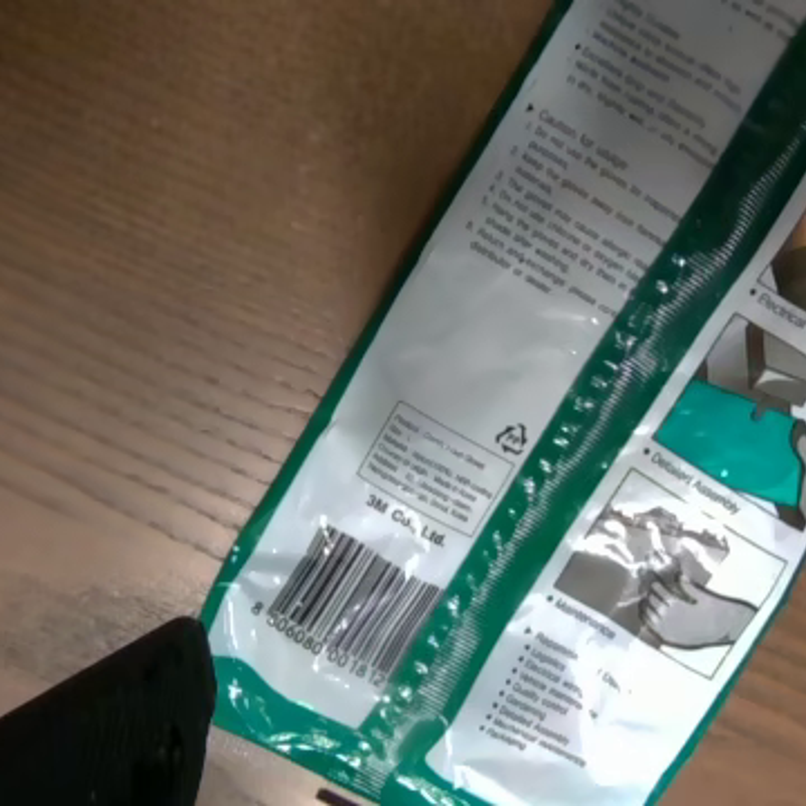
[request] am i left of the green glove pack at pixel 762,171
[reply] yes
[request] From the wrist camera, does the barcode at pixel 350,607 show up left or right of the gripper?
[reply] left
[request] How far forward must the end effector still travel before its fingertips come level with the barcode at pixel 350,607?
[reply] 7.7 cm
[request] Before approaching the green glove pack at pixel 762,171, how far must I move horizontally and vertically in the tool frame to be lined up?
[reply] 6.2 cm right and 4.5 cm up
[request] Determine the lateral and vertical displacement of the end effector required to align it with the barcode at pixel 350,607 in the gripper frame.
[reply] 4.2 cm left and 6.0 cm down
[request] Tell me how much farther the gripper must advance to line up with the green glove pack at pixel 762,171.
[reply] 11.5 cm
